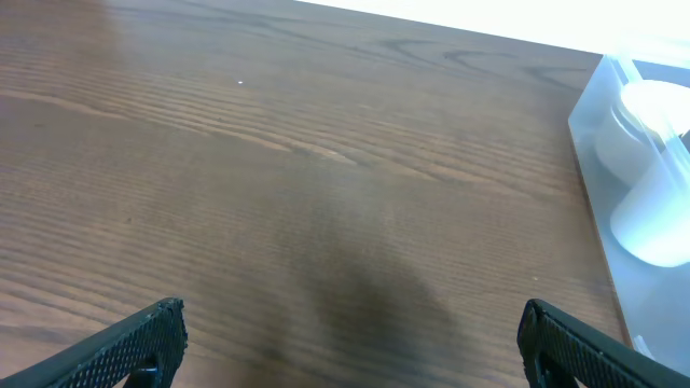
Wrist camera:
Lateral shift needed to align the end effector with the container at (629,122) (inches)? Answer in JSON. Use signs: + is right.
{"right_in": 8.6}
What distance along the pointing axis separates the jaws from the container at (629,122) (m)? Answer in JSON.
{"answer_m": 0.195}
